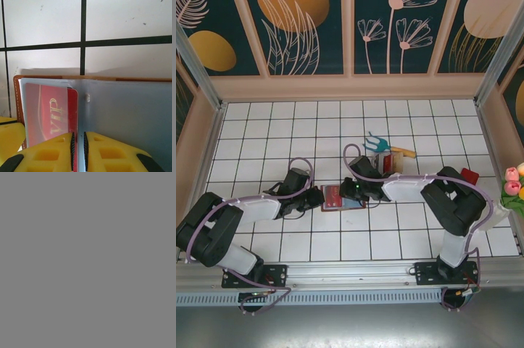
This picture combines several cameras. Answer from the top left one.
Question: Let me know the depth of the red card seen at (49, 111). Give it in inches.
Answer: 4.2

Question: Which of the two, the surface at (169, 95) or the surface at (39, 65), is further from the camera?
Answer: surface at (39, 65)

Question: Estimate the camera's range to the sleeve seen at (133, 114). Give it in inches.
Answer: 3.2

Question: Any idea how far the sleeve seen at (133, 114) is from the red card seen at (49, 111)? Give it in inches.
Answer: 2.4

